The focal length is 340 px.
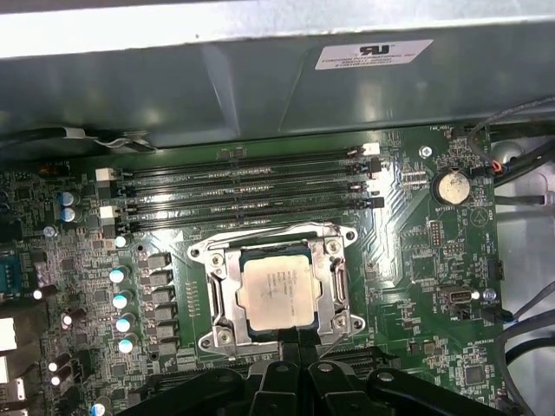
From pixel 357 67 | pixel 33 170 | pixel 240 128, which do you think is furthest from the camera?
pixel 33 170

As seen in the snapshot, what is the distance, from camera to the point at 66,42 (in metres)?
0.056

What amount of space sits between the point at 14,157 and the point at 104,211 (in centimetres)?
5.2

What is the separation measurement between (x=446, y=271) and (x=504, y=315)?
0.041m

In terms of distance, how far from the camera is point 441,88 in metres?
0.140

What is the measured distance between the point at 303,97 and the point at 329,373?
102 mm

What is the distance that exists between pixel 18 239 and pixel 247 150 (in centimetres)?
14.4

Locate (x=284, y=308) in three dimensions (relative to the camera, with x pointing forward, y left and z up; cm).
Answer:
(20.5, -0.4, -5.7)

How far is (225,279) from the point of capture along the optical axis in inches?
8.03

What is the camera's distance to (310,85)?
123 mm

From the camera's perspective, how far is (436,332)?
0.221 meters

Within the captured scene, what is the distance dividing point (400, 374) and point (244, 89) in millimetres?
108

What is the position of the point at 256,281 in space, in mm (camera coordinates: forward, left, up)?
(203, 13, -41)

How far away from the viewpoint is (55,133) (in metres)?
0.151

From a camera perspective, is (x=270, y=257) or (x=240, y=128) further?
(x=270, y=257)

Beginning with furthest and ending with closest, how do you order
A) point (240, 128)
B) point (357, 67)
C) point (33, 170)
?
point (33, 170) > point (240, 128) > point (357, 67)

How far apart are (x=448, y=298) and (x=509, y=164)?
10.2cm

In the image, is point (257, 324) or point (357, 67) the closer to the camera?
point (357, 67)

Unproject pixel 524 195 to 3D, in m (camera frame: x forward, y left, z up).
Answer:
(0.238, -0.173, 0.012)

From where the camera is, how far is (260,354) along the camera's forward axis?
21.2cm

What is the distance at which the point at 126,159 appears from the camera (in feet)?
0.667

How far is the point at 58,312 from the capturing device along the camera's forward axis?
8.05 inches
